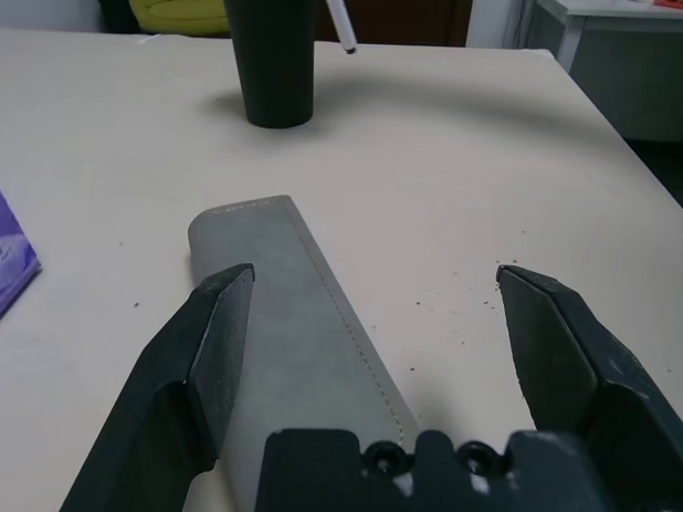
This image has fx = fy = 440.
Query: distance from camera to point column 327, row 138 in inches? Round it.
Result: 14 inches
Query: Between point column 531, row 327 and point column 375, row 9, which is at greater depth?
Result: Point column 375, row 9
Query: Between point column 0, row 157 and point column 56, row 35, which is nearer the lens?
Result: Point column 0, row 157
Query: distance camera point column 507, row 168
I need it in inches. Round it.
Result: 12 inches
